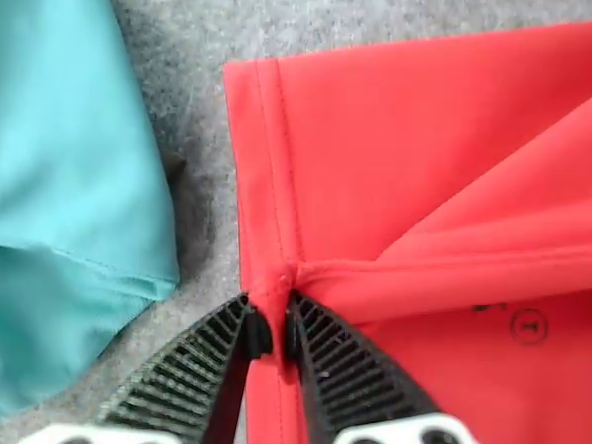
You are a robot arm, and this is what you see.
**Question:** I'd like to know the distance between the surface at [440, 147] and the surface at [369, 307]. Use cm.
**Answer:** 5.2 cm

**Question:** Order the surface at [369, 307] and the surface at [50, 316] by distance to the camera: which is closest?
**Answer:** The surface at [369, 307]

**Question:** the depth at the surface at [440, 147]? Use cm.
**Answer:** 13.7 cm

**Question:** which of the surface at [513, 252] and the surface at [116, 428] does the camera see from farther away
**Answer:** The surface at [513, 252]

